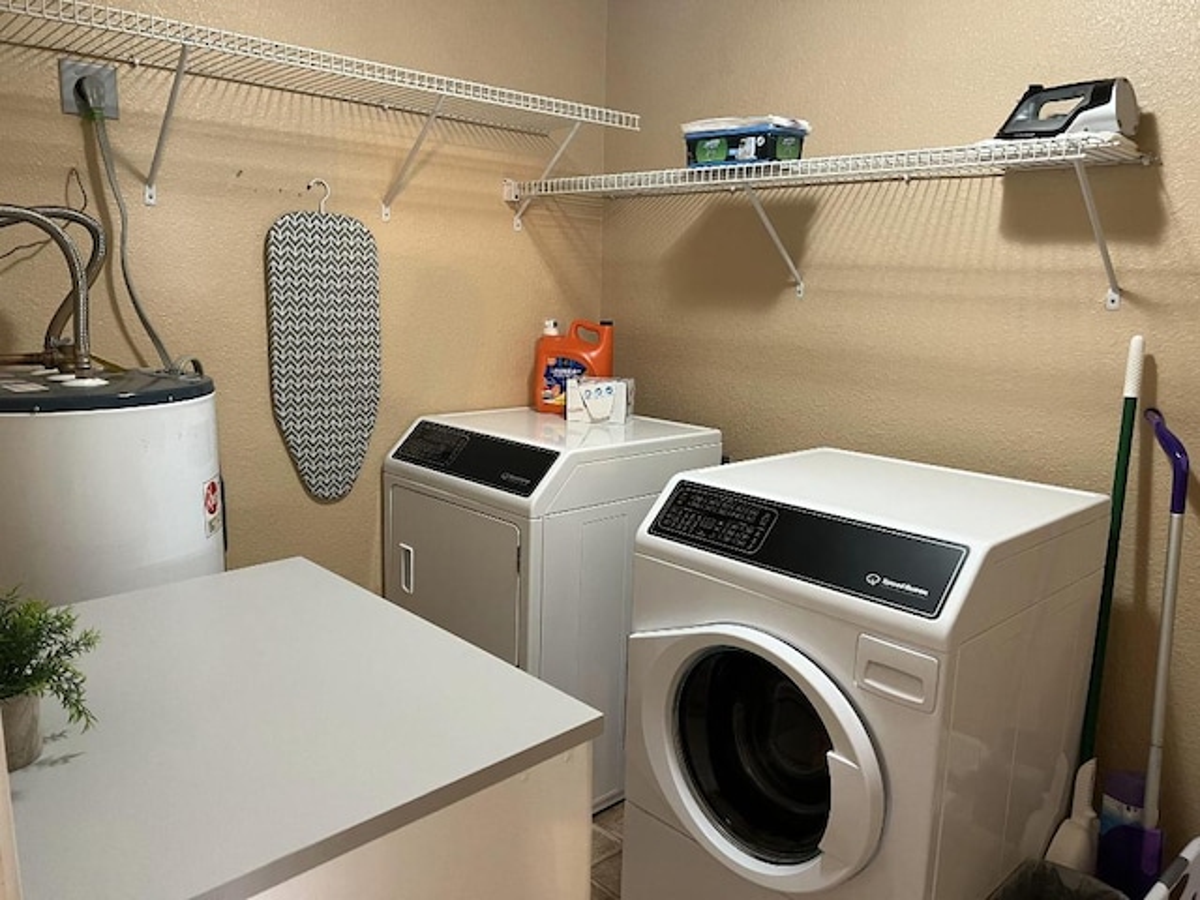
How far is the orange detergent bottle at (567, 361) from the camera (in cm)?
280.3
